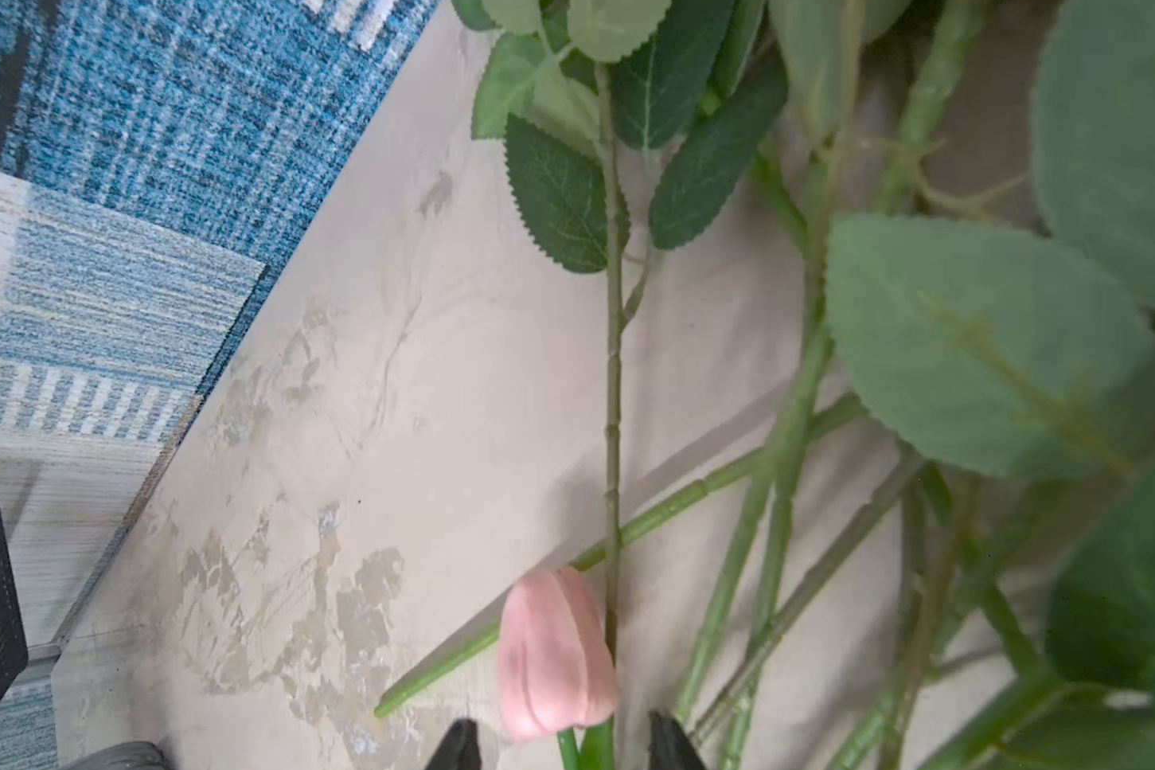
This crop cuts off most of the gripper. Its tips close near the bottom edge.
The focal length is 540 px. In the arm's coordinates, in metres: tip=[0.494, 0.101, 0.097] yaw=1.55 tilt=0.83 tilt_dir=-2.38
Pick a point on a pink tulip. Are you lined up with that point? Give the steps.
Pink tulip: at (555, 650)
Where the gripper would land if it went straight down: (719, 656)
Gap right in the picture ≈ -0.026 m
Gap up in the picture ≈ 0.006 m
Picture right, in the arm's axes = (cos(yaw), sin(yaw)) = (cos(1.55), sin(1.55)) = (0.021, 1.000)
Picture up, in the arm's axes = (-sin(yaw), cos(yaw)) = (-1.000, 0.021)
Move = gap right * picture right + gap up * picture up = -0.026 * (0.021, 1.000) + 0.006 * (-1.000, 0.021) = (-0.007, -0.026) m
Target = tip + move = (0.494, 0.101) + (-0.007, -0.026) = (0.487, 0.075) m
Length of the move = sqrt((-0.007)^2 + (-0.026)^2) = 0.027 m
Lined up (within 0.02 m)? 0.027 >= 0.02, so no
